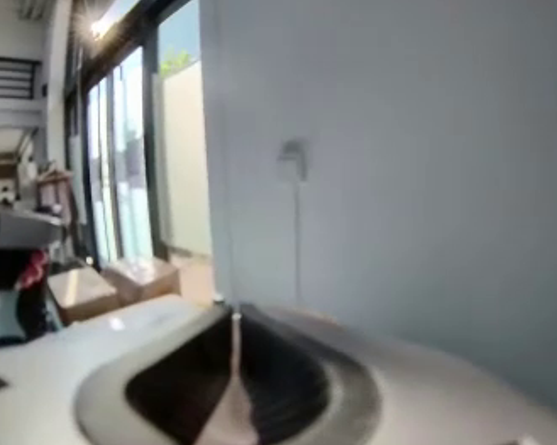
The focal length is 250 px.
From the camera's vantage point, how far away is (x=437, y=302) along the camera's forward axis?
644 mm

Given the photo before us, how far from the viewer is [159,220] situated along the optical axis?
1.766m

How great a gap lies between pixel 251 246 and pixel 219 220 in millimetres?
175

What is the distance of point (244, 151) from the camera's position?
2.946 ft

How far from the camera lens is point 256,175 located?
89.1cm

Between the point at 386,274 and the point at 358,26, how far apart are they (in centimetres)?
68.9

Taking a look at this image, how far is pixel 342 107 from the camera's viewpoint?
26.46 inches

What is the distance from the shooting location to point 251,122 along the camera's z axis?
2.793 feet

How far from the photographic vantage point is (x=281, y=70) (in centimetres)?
74.1

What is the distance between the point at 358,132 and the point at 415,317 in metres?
0.529

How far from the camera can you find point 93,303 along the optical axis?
3.376ft

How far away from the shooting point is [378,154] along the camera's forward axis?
2.142 ft

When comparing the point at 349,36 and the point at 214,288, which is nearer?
the point at 349,36

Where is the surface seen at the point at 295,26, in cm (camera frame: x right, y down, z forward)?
(7.6, -61.2, 67.4)

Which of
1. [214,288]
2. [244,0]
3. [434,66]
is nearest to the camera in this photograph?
[434,66]

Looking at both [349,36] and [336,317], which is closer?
[349,36]

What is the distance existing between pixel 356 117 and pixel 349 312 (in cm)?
57.5

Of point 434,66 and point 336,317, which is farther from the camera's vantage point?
point 336,317

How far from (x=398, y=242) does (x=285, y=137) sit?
0.454m

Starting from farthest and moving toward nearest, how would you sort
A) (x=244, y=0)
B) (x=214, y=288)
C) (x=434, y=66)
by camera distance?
1. (x=214, y=288)
2. (x=244, y=0)
3. (x=434, y=66)

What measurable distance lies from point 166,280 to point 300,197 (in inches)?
39.98

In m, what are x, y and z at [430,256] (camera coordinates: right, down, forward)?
(0.391, 0.093, 0.635)

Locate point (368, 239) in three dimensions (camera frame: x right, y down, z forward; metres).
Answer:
(0.250, 0.050, 0.719)
